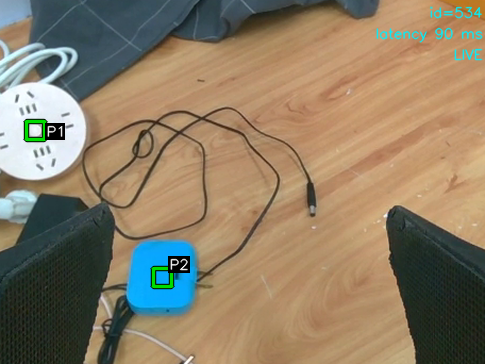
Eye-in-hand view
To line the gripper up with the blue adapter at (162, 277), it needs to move 3.0 inches to the left.
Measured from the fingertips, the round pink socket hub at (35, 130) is 15.1 inches away.
